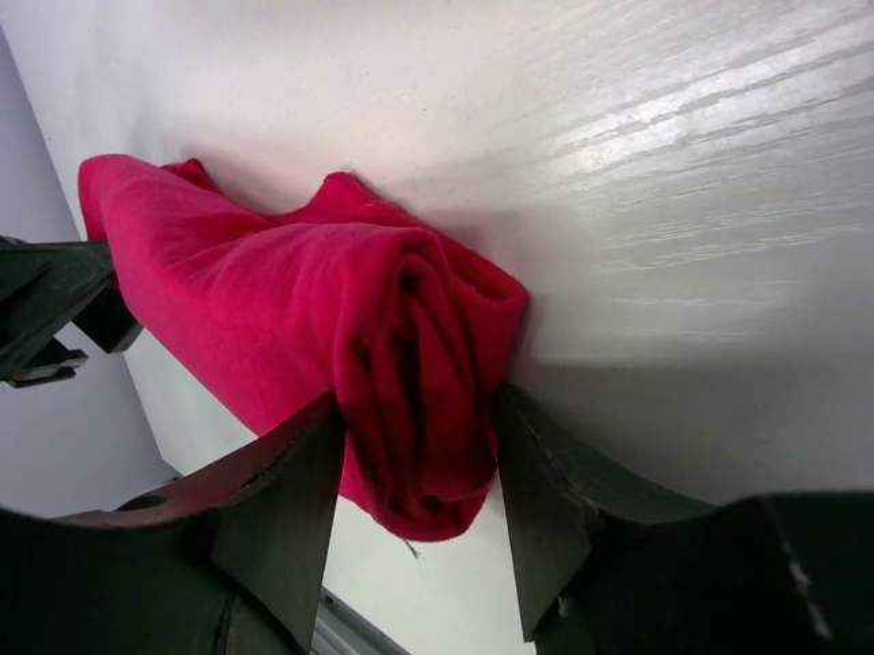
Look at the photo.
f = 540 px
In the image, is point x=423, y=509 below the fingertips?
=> yes
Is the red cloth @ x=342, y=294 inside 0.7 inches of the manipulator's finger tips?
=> no
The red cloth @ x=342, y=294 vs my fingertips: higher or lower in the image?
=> higher
